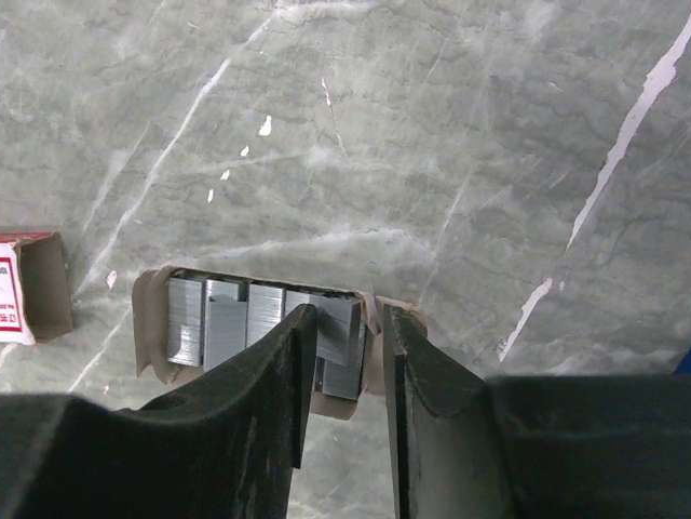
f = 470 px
Query: Estimate depth: point (167, 276).
Result: 165 millimeters
Query: Compute the depth of point (54, 87) in camera coordinates.
Result: 166 millimeters
Query: What's the camera depth reading for point (346, 350)?
Result: 153 millimeters
Query: If I'm looking through this camera, how far away is point (496, 216)?
Result: 141 millimeters
